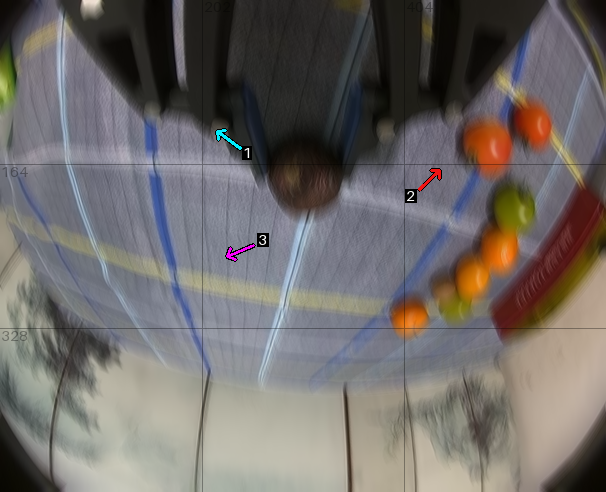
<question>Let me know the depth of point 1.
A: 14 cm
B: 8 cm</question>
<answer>B</answer>
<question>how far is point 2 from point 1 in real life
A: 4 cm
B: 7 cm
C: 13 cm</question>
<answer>C</answer>
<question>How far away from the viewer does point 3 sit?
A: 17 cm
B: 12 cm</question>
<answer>A</answer>
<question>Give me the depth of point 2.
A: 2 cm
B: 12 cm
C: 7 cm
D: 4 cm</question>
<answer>B</answer>
